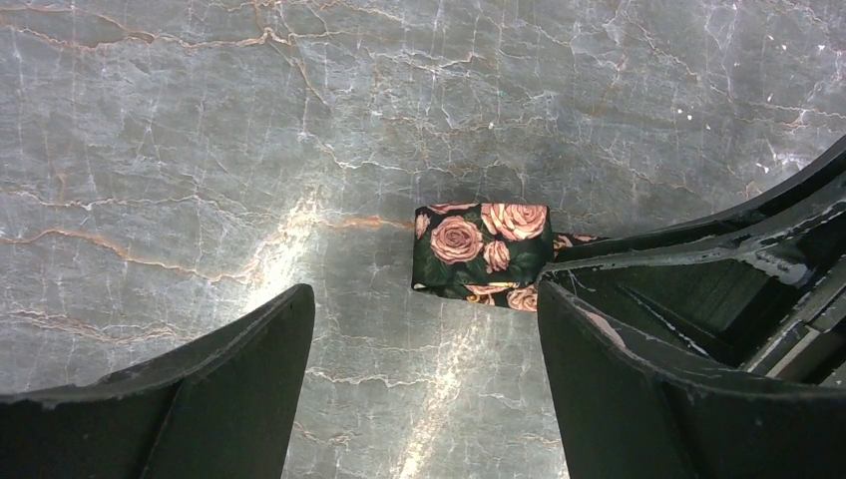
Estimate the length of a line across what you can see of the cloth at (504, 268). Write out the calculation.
Actual size ≈ 4.8 cm
Opposite edges: (502, 305), (509, 203)
Apparent size = √((509 - 502)² + (305 - 203)²) = 102 px
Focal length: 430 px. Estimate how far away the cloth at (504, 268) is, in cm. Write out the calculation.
Depth = focal length · actual size / apparent size = 430 · 4.8 / 102 = 20.2 cm
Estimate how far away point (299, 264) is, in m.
0.223
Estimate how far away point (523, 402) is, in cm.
24.3
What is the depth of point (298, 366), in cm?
13.0
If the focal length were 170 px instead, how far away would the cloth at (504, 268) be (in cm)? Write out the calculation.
Depth = focal length · actual size / apparent size = 170 · 4.8 / 102 = 8.0 cm
